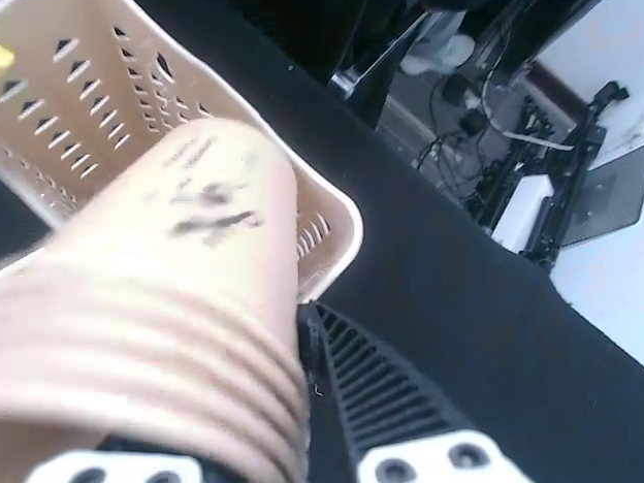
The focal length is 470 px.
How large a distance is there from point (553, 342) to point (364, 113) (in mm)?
380

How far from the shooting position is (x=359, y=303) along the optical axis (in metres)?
0.355

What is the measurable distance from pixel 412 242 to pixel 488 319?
0.092 meters

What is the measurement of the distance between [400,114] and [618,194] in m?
0.419

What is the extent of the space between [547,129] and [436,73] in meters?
0.264

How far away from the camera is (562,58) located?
101.7 centimetres

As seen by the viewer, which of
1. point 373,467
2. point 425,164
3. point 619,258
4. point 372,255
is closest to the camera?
point 373,467

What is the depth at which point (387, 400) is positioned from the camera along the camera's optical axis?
0.094 metres

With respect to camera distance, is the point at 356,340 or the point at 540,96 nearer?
the point at 356,340

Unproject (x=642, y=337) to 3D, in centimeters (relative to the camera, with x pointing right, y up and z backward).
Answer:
(43.4, -13.1, -63.8)

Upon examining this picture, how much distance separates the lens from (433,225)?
0.398 meters

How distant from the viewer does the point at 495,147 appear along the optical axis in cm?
99.4

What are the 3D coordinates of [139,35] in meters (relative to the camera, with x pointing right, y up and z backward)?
(-0.075, 0.085, -0.193)

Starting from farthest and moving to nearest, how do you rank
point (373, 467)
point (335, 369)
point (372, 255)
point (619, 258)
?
1. point (619, 258)
2. point (372, 255)
3. point (335, 369)
4. point (373, 467)

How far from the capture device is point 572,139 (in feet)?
3.152

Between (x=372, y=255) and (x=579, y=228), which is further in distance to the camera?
(x=579, y=228)

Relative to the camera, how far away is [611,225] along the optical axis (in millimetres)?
785

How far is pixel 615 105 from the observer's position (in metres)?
0.967

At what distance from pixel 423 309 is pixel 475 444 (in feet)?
0.984

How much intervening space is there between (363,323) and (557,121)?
2.929 ft

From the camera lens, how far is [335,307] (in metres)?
0.347

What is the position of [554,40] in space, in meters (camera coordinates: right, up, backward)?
(0.499, 0.431, -1.006)

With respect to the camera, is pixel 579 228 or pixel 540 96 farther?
pixel 540 96
